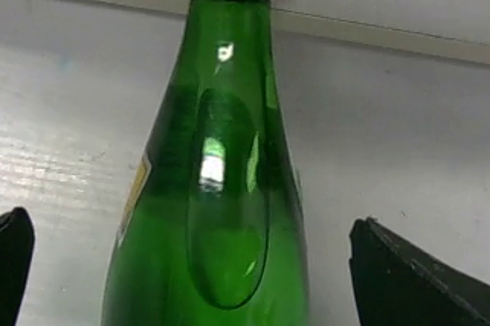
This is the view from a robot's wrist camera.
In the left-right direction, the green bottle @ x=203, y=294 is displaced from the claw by 0.3 cm to the right.
